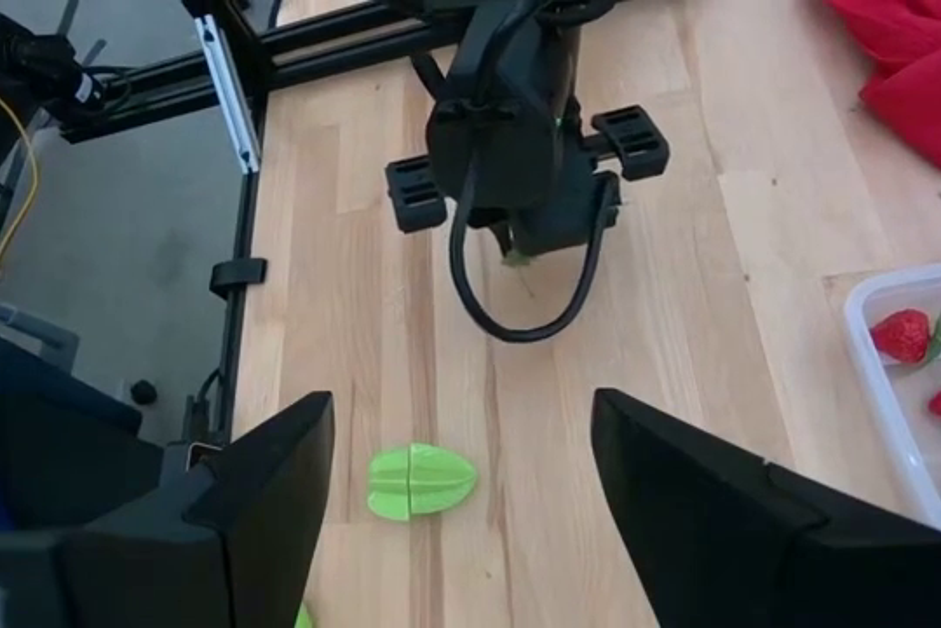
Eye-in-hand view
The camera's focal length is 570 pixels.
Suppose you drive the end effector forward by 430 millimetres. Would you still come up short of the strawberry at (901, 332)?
nope
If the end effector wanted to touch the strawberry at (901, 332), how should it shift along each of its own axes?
right 29.9 centimetres, then down 7.5 centimetres, then forward 22.7 centimetres
